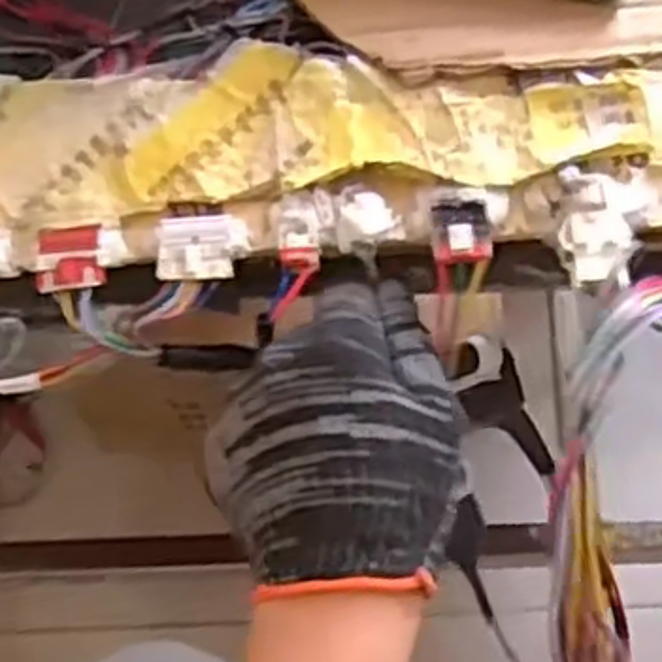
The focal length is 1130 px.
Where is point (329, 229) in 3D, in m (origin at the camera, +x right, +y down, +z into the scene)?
(0.000, -0.040, 0.440)

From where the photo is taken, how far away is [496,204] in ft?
1.424

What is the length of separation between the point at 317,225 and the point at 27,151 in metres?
0.123

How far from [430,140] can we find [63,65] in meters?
0.164

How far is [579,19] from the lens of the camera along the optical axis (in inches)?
18.23

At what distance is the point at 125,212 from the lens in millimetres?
452

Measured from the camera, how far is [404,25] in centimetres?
47.6

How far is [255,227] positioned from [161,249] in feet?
0.121

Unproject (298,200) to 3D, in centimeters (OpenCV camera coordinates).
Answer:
(-1.2, -5.1, 44.4)

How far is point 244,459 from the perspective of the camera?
1.349 feet

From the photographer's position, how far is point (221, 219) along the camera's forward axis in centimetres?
44.9

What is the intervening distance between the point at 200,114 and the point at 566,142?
14.9 cm

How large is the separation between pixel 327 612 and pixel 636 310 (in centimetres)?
15.0

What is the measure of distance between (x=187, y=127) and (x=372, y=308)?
10.9cm

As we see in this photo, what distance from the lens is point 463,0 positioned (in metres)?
0.472

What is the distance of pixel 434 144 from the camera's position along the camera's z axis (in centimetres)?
44.6

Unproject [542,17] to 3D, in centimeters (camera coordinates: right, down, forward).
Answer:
(8.9, -13.2, 46.6)

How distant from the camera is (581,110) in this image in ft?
1.454
